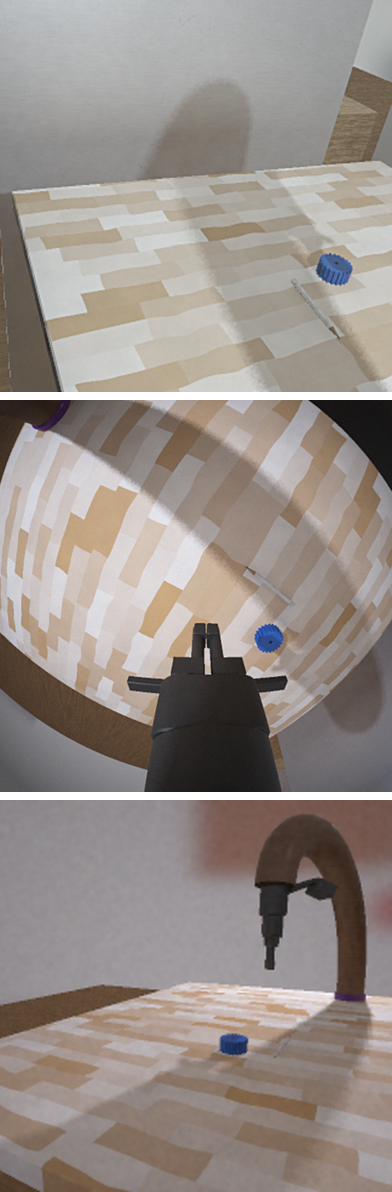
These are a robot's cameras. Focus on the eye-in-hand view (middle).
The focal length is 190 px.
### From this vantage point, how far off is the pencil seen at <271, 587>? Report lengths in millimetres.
274 millimetres

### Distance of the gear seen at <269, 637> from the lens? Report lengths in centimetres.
29.1 centimetres

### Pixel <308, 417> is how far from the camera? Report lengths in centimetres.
16.7 centimetres

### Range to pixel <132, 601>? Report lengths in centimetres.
29.8 centimetres

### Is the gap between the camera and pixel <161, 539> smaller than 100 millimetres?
no

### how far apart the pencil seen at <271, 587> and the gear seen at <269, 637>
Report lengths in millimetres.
85 millimetres

